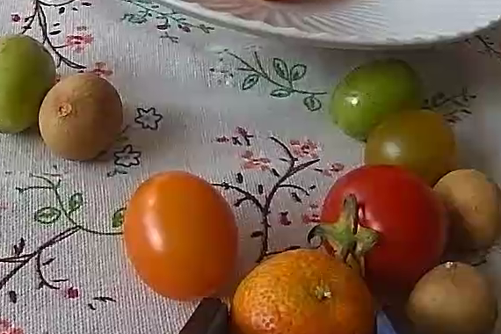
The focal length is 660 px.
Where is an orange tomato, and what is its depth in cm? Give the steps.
Location: (180, 225)
Edge pixels: (180, 171), (180, 300)
Size in the image = 300 - 171 = 129 px
Real size ≈ 3.3 cm
Distance from the camera = focal length · real size / size in the image = 660 · 3.3 / 129 = 16.9 cm
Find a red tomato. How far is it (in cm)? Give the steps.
Location: (381, 217)
Edge pixels: (336, 180), (435, 265)
Size in the image = √((435 - 336)² + (265 - 180)²) = 130 px
Real size ≈ 3.6 cm
Distance from the camera = focal length · real size / size in the image = 660 · 3.6 / 130 = 18.3 cm
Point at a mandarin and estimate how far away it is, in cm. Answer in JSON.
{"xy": [302, 312], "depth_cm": 14.2}
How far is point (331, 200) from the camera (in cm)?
18.1
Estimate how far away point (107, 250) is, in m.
0.18
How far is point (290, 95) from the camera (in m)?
0.24
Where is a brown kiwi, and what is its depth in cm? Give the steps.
Location: (83, 114)
Edge pixels: (49, 148), (111, 85)
Size in the image = √((111 - 49)² + (148 - 85)²) = 88 px
Real size ≈ 2.7 cm
Distance from the camera = focal length · real size / size in the image = 660 · 2.7 / 88 = 20.3 cm
